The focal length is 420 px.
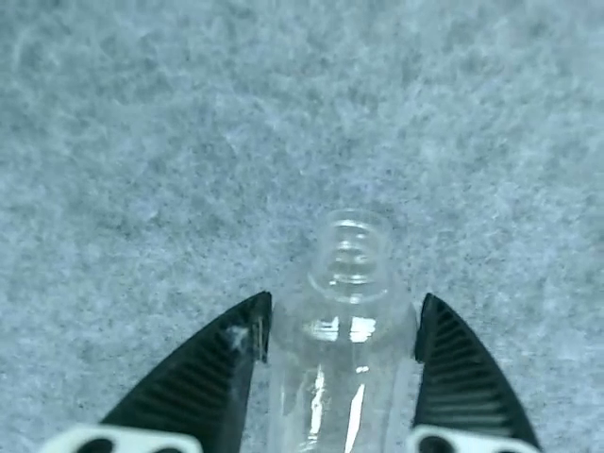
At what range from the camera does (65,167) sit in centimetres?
12.6

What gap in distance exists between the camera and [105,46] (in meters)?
0.111

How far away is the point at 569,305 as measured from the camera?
138mm

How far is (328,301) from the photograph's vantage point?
5.21 inches

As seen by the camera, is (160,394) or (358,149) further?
(358,149)

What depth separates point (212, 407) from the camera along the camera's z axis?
87 millimetres

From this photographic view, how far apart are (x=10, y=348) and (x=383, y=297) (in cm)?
13.9

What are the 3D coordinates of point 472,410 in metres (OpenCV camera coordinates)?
(0.031, 0.036, 0.083)

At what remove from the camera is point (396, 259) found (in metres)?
0.132

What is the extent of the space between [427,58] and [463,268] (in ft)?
0.211

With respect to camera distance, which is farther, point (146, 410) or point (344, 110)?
point (344, 110)

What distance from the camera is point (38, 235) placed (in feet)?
0.449

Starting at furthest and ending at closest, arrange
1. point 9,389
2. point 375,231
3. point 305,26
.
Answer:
point 9,389, point 375,231, point 305,26

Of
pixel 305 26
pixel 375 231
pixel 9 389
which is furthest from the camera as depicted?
pixel 9 389

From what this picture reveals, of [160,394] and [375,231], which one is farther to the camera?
[375,231]

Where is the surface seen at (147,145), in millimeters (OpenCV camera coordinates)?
(-47, -23, 122)

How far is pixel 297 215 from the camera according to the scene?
129 millimetres

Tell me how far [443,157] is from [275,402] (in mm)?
99

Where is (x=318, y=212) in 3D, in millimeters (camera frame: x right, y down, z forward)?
(2, -4, 129)

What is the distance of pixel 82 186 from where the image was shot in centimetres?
12.9

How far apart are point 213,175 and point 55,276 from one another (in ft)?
0.224

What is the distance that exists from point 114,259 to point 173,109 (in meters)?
0.055

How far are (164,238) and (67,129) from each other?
1.61 inches
